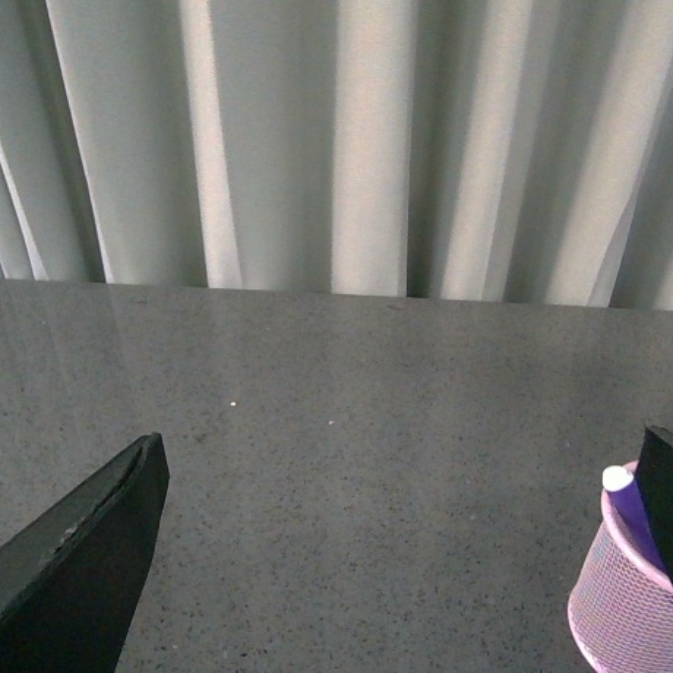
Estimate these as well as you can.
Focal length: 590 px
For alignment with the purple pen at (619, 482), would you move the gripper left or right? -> Right
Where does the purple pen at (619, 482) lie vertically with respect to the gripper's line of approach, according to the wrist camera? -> Down by 5.5 in
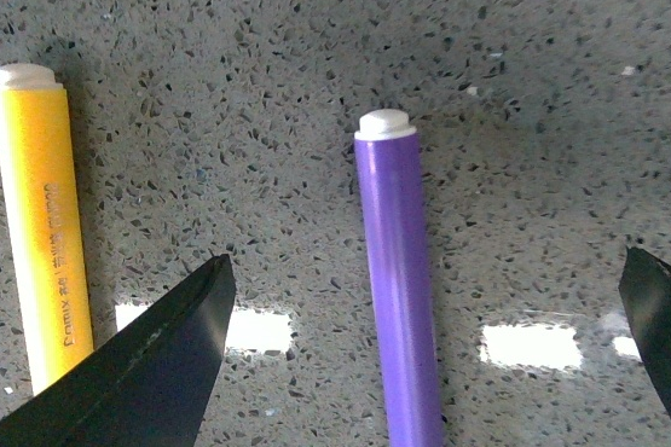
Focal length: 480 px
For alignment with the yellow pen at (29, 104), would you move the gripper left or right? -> Left
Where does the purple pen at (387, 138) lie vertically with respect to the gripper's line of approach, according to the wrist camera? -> Up by 0.7 in
